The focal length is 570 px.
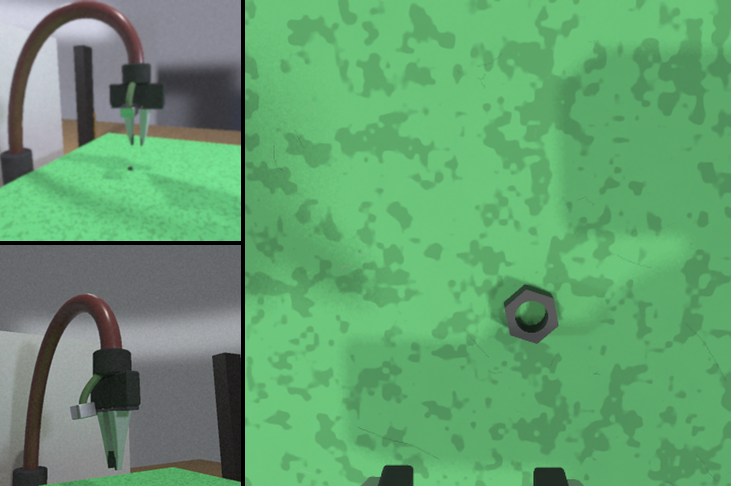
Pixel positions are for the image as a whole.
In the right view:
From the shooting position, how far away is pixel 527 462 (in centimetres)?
16.0

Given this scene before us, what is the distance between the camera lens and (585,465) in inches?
6.30

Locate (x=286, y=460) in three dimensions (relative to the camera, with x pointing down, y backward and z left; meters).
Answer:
(0.062, -0.160, 0.058)

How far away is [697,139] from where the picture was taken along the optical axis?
0.15 m

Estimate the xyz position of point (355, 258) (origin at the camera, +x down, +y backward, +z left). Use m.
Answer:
(0.004, -0.152, 0.035)

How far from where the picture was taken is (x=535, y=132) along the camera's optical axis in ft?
0.48

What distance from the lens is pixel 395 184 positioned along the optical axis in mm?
149

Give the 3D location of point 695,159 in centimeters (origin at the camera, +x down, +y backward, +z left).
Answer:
(-2.1, -14.9, -5.3)

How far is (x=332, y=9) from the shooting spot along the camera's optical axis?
0.14 m

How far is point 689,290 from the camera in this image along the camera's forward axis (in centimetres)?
15.3

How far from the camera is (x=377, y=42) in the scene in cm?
14.4

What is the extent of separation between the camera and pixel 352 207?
15.0 cm
